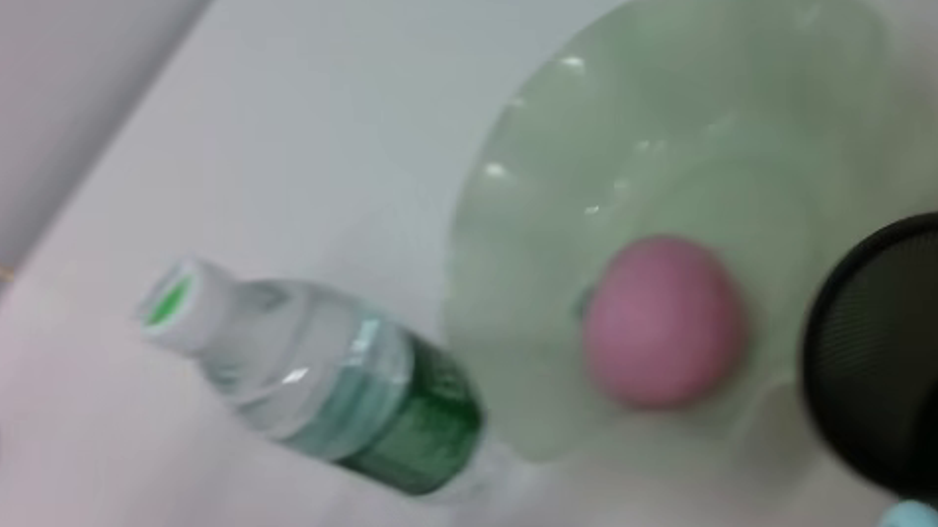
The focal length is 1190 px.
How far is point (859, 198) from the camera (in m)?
0.481
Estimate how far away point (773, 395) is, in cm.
46.7
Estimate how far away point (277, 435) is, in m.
0.448
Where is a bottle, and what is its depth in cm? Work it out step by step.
Pixel: (326, 389)
Endpoints: (282, 444), (342, 292)
Size in the image = √((342 - 282)² + (444 - 292)²) = 163 px
True size ≈ 6.0 cm
Distance from the camera = focal length × true size / size in the image = 1190 × 6.0 / 163 = 43.8 cm
